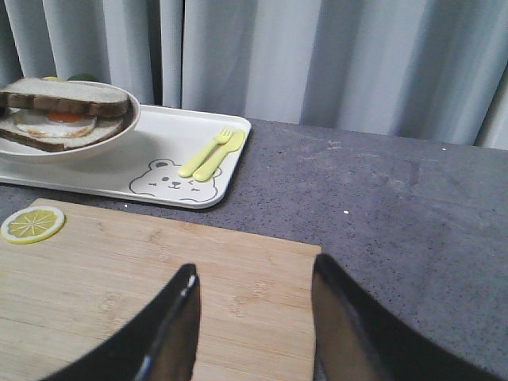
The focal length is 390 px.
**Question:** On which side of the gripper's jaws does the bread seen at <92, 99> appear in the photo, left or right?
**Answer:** Left.

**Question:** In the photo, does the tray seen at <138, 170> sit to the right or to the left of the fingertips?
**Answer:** Left.

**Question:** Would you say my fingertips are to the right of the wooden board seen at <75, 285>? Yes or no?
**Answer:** Yes.

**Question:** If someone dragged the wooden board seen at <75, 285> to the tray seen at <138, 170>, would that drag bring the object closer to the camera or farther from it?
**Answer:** Farther.

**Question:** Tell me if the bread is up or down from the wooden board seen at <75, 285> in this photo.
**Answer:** Up.

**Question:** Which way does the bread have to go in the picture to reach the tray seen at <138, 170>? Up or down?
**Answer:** Down.

